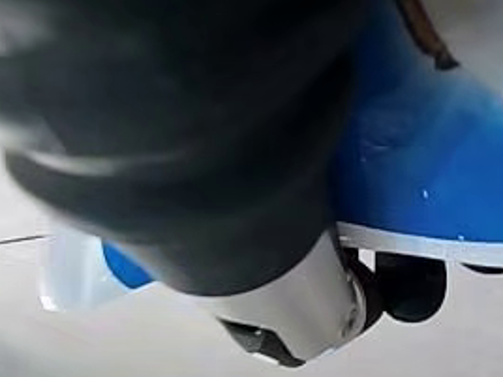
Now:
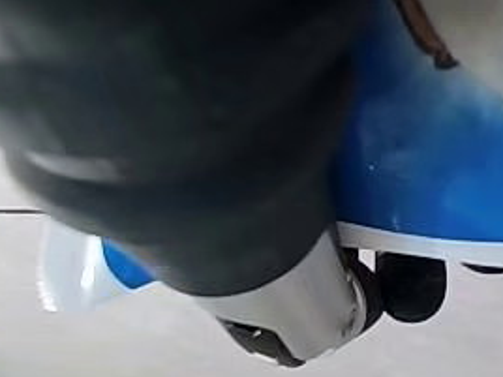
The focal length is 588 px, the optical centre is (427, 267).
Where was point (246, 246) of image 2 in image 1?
on the gripper
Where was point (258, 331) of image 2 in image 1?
on the gripper
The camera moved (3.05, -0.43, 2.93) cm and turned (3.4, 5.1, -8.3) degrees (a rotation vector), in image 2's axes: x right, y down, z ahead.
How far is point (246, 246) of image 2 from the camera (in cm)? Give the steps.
Same point in image 1: it moves with the camera, so can't triangulate
Estimated depth: about 8.7 cm
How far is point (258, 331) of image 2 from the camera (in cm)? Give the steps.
Same point in image 1: it moves with the camera, so can't triangulate
Estimated depth: about 11.0 cm
